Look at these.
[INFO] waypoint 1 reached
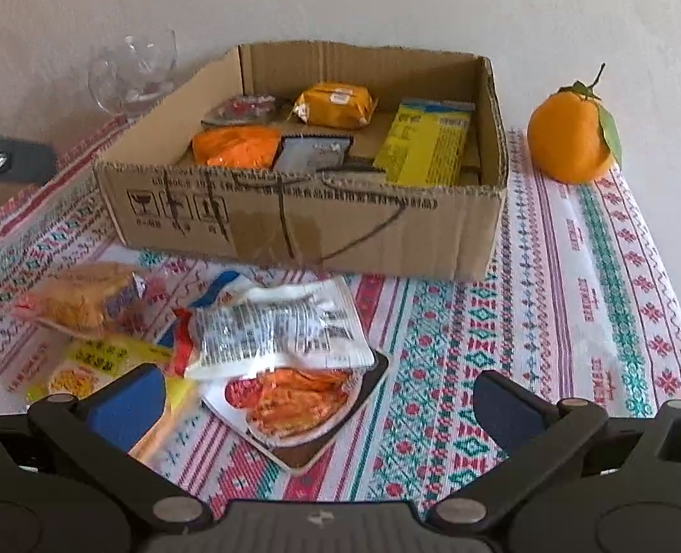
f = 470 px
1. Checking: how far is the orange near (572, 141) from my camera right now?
Approximately 0.355 metres.
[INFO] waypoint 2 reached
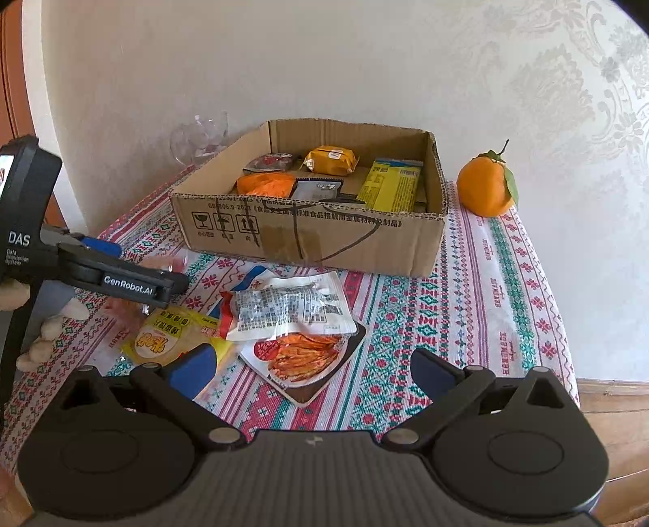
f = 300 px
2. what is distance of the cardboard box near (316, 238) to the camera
Approximately 0.248 metres.
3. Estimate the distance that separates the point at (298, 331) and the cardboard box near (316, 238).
Approximately 0.080 metres.
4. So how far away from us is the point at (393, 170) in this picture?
Approximately 0.365 metres.
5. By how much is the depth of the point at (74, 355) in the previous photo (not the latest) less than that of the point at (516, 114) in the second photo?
0.108 metres.
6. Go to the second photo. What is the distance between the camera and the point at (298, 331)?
Approximately 0.211 metres.
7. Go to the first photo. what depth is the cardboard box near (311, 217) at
Approximately 0.262 metres.
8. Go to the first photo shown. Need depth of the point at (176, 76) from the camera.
Approximately 0.506 metres.
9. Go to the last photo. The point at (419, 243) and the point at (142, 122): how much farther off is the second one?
Approximately 0.274 metres.
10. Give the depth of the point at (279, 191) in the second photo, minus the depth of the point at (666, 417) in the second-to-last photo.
0.260 metres.
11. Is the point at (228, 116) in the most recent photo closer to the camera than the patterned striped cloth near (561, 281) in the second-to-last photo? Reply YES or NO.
NO.
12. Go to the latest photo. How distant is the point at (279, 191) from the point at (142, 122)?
Approximately 0.430 metres.
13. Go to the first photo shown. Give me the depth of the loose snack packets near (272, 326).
Approximately 0.227 metres.
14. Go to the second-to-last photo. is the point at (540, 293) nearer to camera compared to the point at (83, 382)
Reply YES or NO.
NO.
